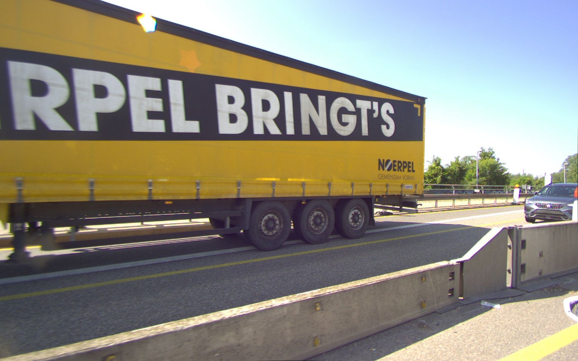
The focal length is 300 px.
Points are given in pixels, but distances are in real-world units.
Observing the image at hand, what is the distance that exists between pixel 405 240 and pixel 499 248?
3.18 meters

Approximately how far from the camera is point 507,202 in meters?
21.1

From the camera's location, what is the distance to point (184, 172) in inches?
202

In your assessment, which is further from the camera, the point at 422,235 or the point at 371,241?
the point at 422,235

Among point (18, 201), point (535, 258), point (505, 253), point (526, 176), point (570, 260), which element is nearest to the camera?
point (18, 201)

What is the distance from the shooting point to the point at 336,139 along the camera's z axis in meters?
7.15

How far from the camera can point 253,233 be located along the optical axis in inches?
305

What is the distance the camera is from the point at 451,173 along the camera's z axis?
27.8m

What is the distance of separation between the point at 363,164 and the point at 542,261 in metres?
4.10

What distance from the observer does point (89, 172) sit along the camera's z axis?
14.3 feet

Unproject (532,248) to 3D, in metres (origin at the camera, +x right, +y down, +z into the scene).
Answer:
(3.78, 1.00, 4.64)

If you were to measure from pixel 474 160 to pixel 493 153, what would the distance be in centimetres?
341

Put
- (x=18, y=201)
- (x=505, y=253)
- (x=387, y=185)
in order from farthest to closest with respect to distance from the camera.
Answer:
(x=387, y=185) > (x=505, y=253) > (x=18, y=201)

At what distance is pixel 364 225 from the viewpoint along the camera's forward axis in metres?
8.20

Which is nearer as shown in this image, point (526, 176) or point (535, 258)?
point (535, 258)

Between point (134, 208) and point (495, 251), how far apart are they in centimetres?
568

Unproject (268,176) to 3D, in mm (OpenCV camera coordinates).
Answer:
(-476, -125, 6162)

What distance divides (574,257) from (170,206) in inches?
286

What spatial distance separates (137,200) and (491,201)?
24.6 metres

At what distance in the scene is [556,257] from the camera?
498 centimetres

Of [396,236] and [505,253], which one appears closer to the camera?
[505,253]

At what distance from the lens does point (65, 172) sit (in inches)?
165

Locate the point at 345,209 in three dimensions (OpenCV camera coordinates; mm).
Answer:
(1394, 668, 7664)
